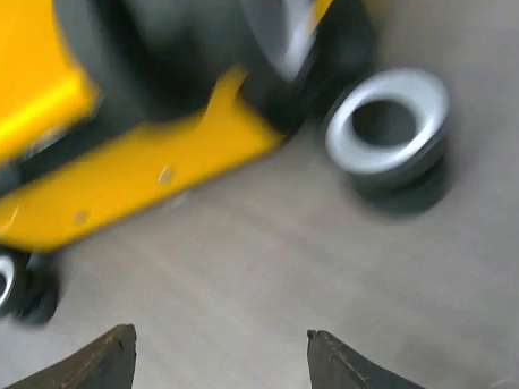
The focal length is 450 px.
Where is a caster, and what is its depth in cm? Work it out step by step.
Pixel: (388, 128)
Endpoints: (386, 72), (386, 210)
Span in the image = 210 - 72 = 138 px
Actual span: about 6.2 cm
Depth = focal length * actual span / span in the image = 450 * 6.2 / 138 = 20.2 cm
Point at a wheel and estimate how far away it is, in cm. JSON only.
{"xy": [0, 285], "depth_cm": 36.3}
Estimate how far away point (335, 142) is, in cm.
20.0
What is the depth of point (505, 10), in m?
0.208
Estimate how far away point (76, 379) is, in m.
0.094
